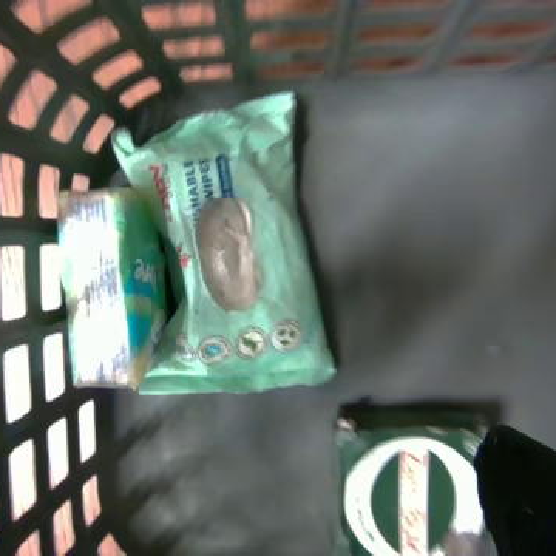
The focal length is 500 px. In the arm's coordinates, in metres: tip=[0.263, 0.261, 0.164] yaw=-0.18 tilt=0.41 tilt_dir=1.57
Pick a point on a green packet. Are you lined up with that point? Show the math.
Green packet: pixel (241, 345)
Where the gripper would land: (247, 347)
Offset right in the picture: about -0.002 m
Offset up in the picture: about 0.001 m
Picture right, in the arm's axes = (cos(yaw), sin(yaw)) = (cos(-0.18), sin(-0.18)) = (0.984, -0.179)
Picture up, in the arm's axes = (-sin(yaw), cos(yaw)) = (0.179, 0.984)
Move = offset right * picture right + offset up * picture up = -0.002 * (0.984, -0.179) + 0.001 * (0.179, 0.984) = (-0.002, 0.001) m
Target = tip + move = (0.263, 0.261) + (-0.002, 0.001) = (0.261, 0.262) m
Distance to move = sqrt((-0.002)^2 + 0.001^2) = 0.002 m
Lined up (within 0.02 m)? 0.002 < 0.02, so yes
